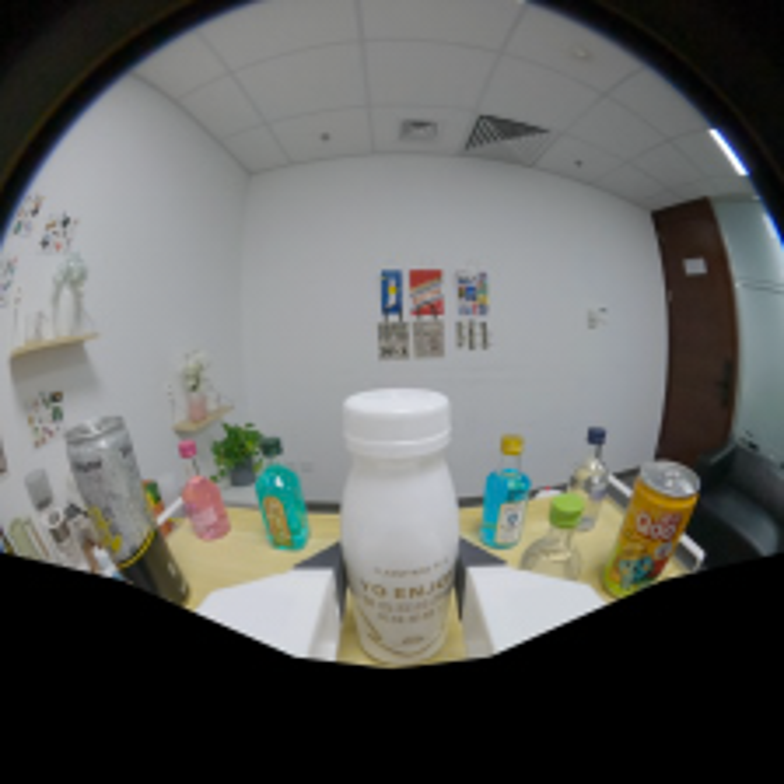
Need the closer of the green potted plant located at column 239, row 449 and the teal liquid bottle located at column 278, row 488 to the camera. teal liquid bottle
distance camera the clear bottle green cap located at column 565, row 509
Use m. 0.124
